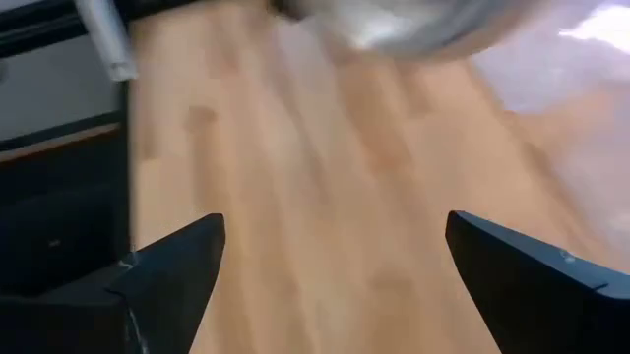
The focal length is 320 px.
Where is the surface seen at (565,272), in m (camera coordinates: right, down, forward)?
(0.052, 0.020, 0.065)

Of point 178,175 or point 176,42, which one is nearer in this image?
point 178,175

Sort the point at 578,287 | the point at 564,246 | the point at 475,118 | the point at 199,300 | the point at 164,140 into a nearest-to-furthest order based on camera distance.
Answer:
1. the point at 578,287
2. the point at 199,300
3. the point at 564,246
4. the point at 475,118
5. the point at 164,140

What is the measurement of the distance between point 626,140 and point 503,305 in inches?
12.49

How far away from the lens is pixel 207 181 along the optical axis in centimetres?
32.0

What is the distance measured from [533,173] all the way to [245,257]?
0.870 ft

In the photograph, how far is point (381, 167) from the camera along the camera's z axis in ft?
0.994

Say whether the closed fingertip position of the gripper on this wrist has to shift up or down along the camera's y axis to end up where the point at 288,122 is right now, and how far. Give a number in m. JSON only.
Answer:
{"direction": "up", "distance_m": 0.074}

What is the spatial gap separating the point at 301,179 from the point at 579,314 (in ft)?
0.839

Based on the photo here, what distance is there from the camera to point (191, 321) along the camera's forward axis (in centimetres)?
8.4

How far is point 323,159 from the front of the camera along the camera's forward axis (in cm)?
31.4

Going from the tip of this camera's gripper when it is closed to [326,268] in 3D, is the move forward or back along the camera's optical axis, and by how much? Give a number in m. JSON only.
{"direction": "forward", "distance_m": 0.160}

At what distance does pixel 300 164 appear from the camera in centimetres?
31.5

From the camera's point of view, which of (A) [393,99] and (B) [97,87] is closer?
(A) [393,99]

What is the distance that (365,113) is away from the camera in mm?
332

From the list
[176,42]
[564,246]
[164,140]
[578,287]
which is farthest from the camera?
[176,42]

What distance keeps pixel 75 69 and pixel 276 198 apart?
362mm

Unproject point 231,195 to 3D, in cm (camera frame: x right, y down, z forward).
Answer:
(-7.8, 1.9, 31.0)

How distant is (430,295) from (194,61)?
367 mm

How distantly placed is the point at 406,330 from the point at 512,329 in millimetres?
182

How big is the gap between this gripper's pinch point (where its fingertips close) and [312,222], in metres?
0.181

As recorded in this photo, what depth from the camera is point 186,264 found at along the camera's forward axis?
0.081m

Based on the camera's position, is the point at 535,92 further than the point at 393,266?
Yes

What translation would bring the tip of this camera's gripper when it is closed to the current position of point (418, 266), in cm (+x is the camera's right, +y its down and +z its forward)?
(7.6, 5.6, 15.2)

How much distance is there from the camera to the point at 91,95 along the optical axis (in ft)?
1.402

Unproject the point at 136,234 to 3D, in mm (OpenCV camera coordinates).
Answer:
(-169, 56, 304)

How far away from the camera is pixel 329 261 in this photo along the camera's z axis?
271 mm
